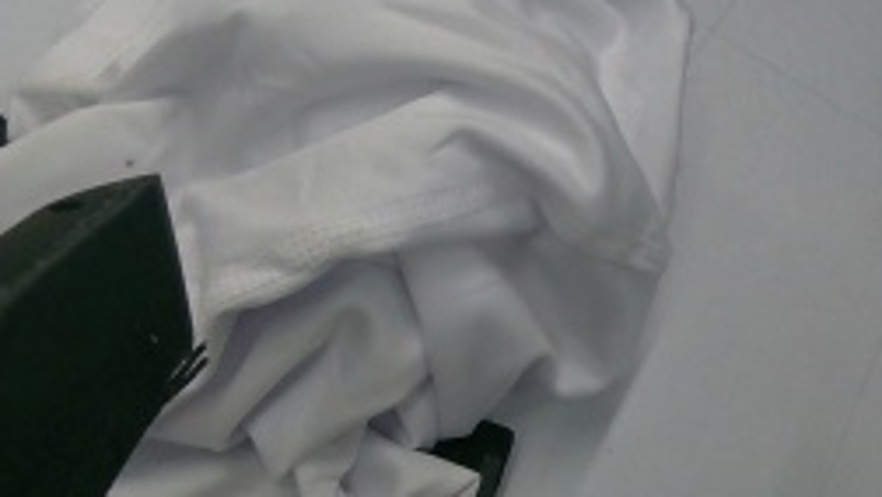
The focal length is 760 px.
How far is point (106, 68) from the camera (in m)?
0.172
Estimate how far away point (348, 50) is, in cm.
14.3
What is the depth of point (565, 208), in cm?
14.0
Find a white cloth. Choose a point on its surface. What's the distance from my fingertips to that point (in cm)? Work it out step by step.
Where the fingertips would meet: pixel (548, 240), depth ≈ 10.8 cm
White cloth: pixel (386, 89), depth ≈ 14.4 cm
Ahead = object depth - fingertip depth = 14.4 - 10.8 = 3.6 cm
Right of the fingertips ≈ -2.9 cm
Down from the fingertips ≈ -3.0 cm
Straight-line distance = √(ahead² + right² + down²) = √(3.6² + (-2.9)² + (-3.0)²) = 5.5 cm
